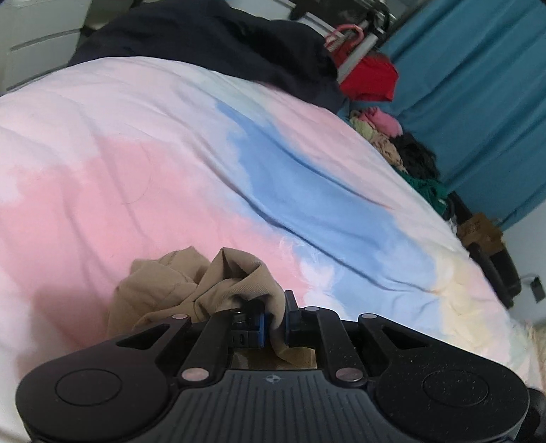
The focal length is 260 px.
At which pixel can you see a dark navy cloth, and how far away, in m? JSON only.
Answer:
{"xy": [215, 43], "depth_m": 0.364}

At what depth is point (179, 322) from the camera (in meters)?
0.09

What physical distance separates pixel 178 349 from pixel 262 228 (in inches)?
6.81

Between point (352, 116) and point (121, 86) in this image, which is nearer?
point (121, 86)

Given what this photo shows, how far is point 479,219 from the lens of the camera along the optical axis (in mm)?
1453

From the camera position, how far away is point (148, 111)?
255mm

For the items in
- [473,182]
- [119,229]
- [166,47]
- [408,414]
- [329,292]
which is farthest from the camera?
[473,182]

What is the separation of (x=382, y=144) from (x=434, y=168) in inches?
16.11

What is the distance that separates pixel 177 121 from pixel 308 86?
1.100 ft

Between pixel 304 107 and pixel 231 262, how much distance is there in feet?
1.53

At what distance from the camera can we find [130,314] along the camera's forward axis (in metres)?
0.12

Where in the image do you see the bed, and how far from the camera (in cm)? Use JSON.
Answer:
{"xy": [137, 173], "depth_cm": 20.0}

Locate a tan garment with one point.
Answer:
[186, 289]

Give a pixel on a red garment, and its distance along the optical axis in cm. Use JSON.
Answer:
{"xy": [372, 80], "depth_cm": 111.5}

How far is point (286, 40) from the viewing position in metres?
0.41

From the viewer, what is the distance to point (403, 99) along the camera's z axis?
1343 mm

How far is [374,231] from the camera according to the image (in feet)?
1.16

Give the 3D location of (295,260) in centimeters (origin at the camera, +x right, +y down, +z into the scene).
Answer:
(2.2, 3.8, 24.7)

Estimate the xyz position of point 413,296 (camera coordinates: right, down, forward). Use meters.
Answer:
(0.215, 0.112, 0.346)

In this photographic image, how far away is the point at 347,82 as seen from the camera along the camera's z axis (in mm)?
1159

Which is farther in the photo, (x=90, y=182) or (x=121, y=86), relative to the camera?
(x=121, y=86)
